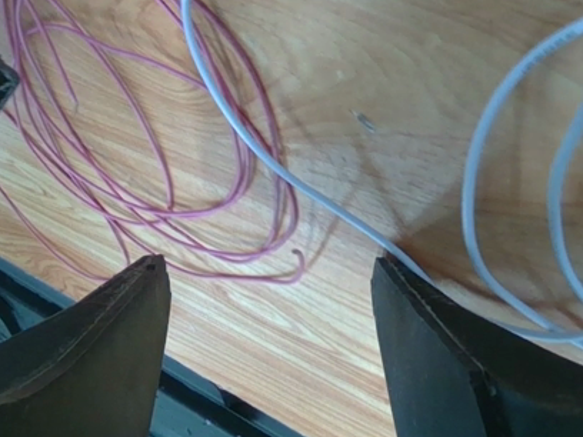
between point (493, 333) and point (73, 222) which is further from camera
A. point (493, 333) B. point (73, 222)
B
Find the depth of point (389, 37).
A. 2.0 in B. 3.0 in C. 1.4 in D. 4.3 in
D
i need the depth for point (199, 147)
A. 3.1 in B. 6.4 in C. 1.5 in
B
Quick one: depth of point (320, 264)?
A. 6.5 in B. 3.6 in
A
